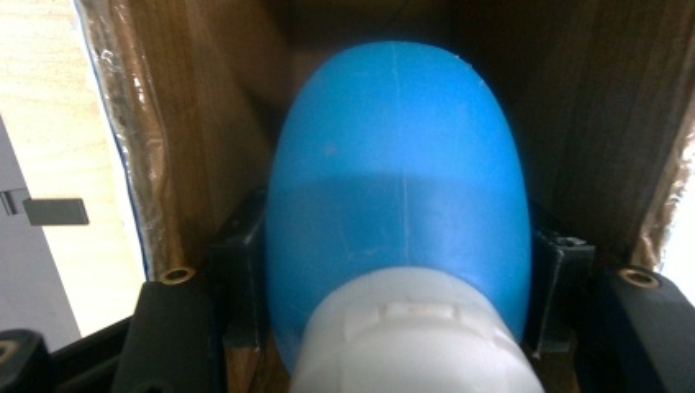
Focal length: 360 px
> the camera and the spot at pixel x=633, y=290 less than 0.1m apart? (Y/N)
Y
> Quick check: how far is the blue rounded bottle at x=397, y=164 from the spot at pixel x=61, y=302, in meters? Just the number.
0.400
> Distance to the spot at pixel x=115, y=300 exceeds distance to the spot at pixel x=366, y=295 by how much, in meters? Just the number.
0.243
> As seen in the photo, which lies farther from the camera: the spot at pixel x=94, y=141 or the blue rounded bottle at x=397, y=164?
spot at pixel x=94, y=141
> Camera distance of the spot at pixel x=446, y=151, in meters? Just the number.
0.071
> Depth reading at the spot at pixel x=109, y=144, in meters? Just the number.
0.253
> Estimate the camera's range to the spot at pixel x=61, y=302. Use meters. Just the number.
0.334
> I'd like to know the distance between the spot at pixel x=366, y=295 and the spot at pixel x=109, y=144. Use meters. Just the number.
0.266
